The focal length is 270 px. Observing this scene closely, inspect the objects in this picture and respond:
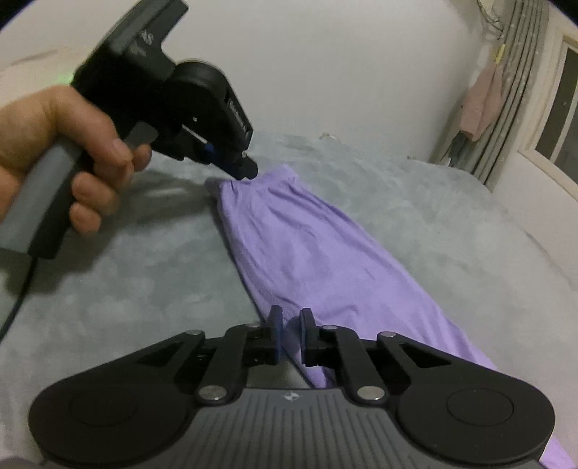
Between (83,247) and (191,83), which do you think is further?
(83,247)

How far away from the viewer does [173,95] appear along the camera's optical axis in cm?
13.1

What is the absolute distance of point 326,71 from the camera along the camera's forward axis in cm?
106.0

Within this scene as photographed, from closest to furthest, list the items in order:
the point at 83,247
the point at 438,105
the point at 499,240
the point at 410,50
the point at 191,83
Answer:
the point at 191,83, the point at 83,247, the point at 499,240, the point at 410,50, the point at 438,105

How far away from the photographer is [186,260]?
18.3 centimetres

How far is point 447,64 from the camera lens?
1353 mm

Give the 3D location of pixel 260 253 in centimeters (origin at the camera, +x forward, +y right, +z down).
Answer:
(20.8, -2.4, 0.3)

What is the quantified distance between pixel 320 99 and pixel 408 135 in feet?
2.858

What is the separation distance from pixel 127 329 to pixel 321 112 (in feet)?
4.373

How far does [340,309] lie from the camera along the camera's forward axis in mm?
170

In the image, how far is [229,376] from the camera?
6.2 centimetres

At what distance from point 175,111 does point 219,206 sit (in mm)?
104

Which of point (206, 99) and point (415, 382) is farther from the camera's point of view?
point (206, 99)

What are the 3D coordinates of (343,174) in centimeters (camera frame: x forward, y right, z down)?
(43.0, 8.7, -12.6)

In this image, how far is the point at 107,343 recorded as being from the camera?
0.115 m

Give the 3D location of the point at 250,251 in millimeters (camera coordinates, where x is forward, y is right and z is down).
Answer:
(206, -31, 1)

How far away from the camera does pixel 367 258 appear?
237 mm

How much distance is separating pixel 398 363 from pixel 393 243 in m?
0.263

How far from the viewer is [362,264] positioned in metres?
0.228

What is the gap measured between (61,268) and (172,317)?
0.294 feet

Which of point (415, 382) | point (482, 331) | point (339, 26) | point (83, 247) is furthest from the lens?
point (339, 26)

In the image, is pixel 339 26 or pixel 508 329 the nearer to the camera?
pixel 508 329

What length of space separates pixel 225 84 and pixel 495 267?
0.514 metres
